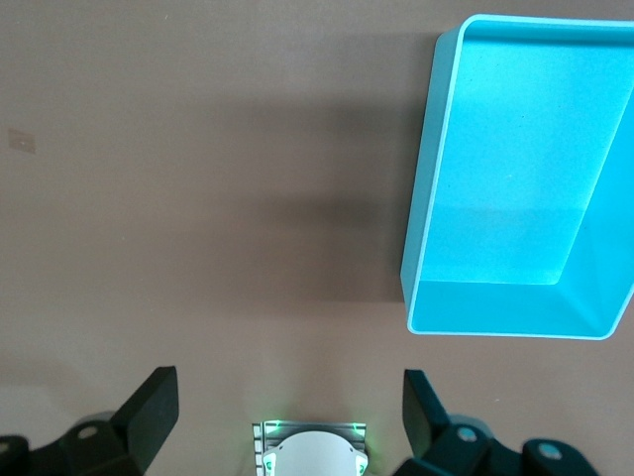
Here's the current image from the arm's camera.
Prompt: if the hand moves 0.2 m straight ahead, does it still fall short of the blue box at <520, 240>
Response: Yep

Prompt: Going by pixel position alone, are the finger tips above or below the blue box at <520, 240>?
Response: Below

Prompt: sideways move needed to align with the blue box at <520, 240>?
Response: 27.7 cm right

